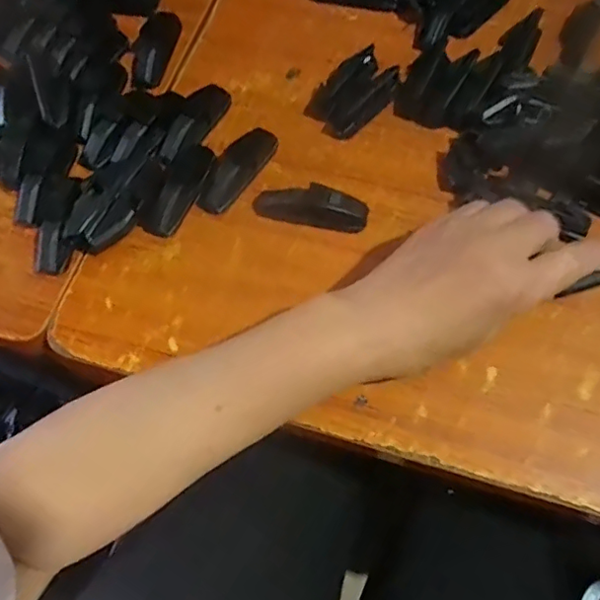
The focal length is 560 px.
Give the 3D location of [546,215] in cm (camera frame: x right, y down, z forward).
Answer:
(14.0, -4.8, 31.9)

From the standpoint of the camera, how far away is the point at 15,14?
463 millimetres

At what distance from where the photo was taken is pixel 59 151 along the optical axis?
0.40m

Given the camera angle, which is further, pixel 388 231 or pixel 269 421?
pixel 388 231

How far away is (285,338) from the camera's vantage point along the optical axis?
29.6 cm

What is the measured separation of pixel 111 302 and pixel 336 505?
231 millimetres

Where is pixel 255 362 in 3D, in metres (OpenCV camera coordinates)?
(-0.023, 0.033, 0.294)

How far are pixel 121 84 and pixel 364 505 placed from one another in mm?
380

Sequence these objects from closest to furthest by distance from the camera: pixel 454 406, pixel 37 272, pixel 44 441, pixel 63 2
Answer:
pixel 44 441 → pixel 454 406 → pixel 37 272 → pixel 63 2

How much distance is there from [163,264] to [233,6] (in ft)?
0.84

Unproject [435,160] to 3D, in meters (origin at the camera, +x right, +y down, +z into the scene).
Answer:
(0.099, -0.102, 0.409)

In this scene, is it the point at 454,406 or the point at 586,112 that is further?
the point at 586,112

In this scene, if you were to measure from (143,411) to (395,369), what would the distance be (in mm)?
133

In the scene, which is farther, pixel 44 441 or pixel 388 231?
pixel 388 231

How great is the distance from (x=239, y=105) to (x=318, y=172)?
87 mm

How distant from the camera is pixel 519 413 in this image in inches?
13.10

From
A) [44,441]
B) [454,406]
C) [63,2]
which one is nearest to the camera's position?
[44,441]

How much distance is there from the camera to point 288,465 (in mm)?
438

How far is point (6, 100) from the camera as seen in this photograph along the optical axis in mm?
416

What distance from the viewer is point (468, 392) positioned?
1.108ft

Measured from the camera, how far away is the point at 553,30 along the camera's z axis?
466mm

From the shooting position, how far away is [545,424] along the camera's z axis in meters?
0.33

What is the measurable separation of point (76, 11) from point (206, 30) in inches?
4.27
